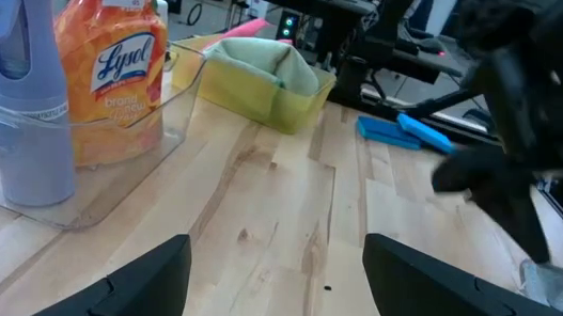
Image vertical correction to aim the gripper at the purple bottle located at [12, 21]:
up
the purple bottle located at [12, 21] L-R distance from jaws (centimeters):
15.2 to the left
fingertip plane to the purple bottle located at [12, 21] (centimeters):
12.9
